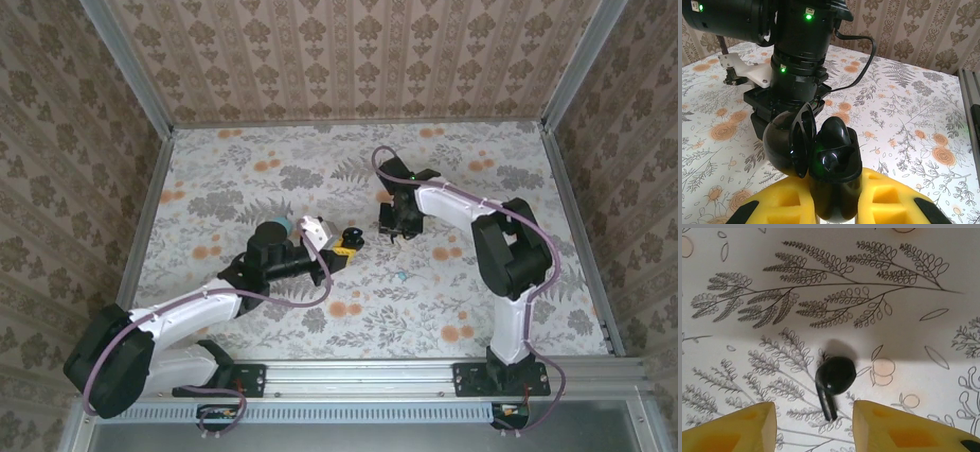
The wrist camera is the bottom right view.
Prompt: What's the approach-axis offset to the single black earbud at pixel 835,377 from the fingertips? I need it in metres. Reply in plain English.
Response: Approx. 0.016 m.

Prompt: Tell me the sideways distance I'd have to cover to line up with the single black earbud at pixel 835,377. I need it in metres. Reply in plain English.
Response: My estimate is 0.009 m to the right.

